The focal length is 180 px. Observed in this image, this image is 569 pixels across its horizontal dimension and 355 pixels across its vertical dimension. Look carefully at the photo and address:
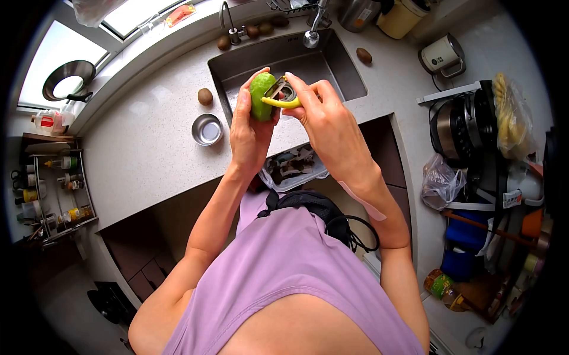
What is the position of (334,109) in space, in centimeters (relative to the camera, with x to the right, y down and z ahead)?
(5.7, -6.7, 17.9)

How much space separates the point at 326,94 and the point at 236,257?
26.4 cm

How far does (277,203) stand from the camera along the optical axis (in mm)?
484

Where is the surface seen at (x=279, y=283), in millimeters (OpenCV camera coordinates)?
(-2, 148, 212)

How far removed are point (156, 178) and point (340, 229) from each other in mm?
664

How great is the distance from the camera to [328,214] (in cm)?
43.8

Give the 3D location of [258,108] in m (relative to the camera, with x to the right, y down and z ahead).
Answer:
(-0.029, -0.084, 0.227)

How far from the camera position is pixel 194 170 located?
59.3cm

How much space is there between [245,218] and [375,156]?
75.8 centimetres

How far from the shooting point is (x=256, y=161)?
0.898 ft

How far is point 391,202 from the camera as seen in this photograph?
234 millimetres

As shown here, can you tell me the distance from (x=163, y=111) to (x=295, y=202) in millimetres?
590

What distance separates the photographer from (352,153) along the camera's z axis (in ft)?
0.621

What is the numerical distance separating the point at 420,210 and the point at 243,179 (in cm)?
81.9

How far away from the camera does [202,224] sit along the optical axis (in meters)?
0.307

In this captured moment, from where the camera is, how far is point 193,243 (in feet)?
1.029

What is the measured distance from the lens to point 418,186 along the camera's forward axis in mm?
650

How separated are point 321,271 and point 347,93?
81.8 centimetres
